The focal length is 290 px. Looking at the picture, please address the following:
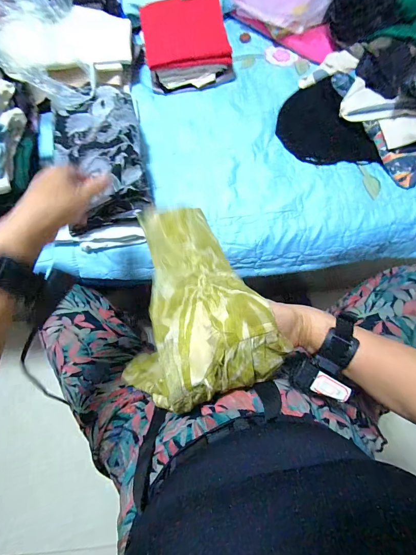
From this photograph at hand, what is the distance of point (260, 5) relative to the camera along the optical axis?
717 millimetres

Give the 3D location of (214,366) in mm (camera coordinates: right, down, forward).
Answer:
(7, 99, 327)

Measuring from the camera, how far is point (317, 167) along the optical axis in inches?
24.56

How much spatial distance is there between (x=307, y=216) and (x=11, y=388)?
1.911 ft

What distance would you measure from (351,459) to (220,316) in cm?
17.9

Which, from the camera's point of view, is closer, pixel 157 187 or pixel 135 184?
pixel 135 184

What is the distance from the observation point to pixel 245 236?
0.59 m

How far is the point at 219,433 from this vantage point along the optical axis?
0.33m

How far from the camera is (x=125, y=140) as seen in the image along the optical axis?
0.54 metres

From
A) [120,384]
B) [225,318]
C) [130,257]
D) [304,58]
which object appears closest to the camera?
[225,318]

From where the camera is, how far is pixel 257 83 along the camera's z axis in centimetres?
71.0

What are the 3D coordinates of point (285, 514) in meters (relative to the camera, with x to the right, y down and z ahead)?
(0.066, 0.201, 0.253)

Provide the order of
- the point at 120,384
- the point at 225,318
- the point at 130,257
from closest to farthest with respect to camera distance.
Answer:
the point at 225,318, the point at 120,384, the point at 130,257

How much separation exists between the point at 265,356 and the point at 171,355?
0.356 feet

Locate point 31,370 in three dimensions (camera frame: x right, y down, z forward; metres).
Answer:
(-0.295, 0.156, 0.489)

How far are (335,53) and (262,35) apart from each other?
20.5cm

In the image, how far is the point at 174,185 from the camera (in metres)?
0.62

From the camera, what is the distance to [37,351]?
509 millimetres

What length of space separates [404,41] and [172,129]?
19.23 inches

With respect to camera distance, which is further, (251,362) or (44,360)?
(44,360)

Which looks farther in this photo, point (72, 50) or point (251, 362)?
point (72, 50)

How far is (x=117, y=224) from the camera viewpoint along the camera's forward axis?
0.56 meters

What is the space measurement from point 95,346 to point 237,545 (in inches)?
14.35
